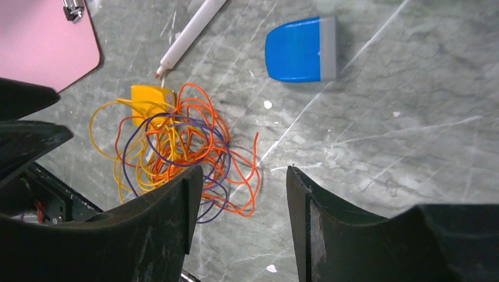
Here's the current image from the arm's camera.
How far ahead, along the approach direction, is the white marker located at (200, 17) from the gripper fingers? (Unit: mm)

142 mm.

What's the approach-axis offset to the blue eraser located at (300, 42) from the fingertips? (Unit: mm)

84 mm.

Tool tip moves 200 mm along its heading. Still short of the small yellow block located at (146, 94) afterwards? Answer yes or no.

No.

Looking at the image, how far left or right of the fingertips is the pink clipboard located at (49, 49)? (Unit: mm)

266 mm to the left.

